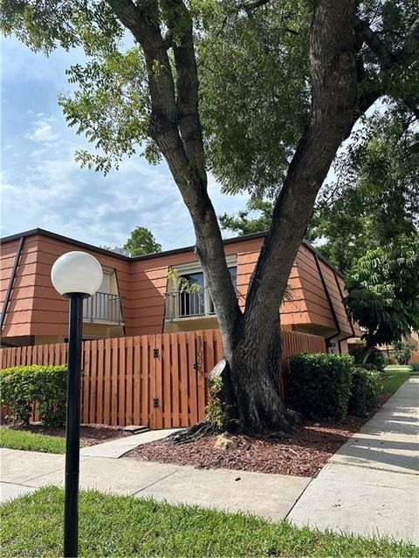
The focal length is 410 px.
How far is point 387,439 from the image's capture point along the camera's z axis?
629 centimetres

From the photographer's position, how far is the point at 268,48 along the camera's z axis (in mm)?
7336

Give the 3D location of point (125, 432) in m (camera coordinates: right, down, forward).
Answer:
(-1.60, 2.91, 7.73)

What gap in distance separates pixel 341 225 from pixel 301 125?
2.42m

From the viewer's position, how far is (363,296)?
51.5ft

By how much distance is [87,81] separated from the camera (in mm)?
6344

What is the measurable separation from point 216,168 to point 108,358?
462 centimetres

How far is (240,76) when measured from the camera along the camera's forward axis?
291 inches

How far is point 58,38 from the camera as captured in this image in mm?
6539

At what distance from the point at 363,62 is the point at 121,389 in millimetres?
7832

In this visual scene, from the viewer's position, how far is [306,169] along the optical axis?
5492 millimetres

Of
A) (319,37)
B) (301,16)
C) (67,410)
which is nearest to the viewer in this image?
(67,410)

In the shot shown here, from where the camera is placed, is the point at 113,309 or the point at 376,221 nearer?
the point at 376,221

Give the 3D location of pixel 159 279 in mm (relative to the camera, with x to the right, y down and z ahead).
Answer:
(-1747, 15, 14164)

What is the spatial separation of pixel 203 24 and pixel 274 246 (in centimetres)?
456

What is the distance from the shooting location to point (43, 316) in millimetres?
10938

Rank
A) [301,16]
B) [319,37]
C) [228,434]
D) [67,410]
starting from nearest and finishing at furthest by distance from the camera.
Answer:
[67,410]
[319,37]
[228,434]
[301,16]

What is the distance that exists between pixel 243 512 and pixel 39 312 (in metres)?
8.84

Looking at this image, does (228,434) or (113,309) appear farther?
(113,309)

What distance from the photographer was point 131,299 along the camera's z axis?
47.6ft

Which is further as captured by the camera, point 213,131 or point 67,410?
point 213,131

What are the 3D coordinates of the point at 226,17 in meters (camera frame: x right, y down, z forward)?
(0.31, -4.83, 7.52)

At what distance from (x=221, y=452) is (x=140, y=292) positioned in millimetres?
9521
